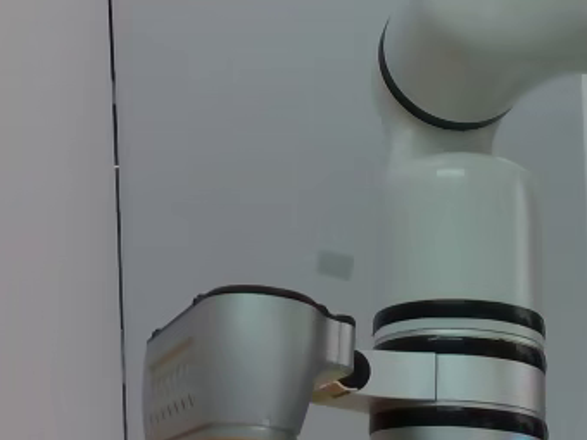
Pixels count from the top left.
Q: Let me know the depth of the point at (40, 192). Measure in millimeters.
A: 812 mm
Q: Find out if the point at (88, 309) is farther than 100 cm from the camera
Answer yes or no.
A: no
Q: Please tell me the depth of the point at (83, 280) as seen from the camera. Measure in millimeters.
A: 863 mm
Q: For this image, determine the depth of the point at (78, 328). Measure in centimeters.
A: 85.3 cm
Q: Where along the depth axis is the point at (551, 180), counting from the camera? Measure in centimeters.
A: 82.1 cm
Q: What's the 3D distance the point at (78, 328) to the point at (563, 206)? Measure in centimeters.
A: 39.8 cm
